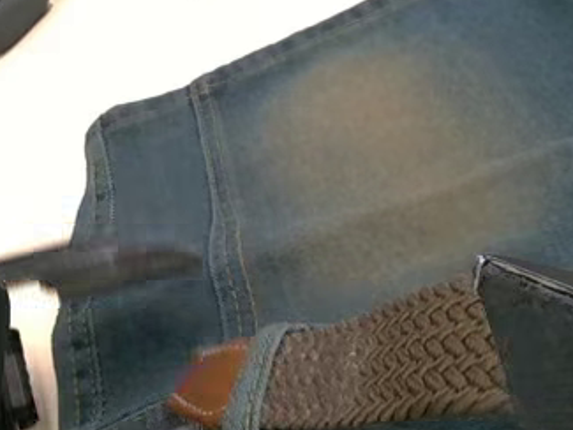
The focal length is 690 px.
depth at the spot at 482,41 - 14.2 in.
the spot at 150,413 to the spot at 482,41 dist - 9.6 in.
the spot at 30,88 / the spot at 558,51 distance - 15.6 in.
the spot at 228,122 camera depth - 15.4 in.
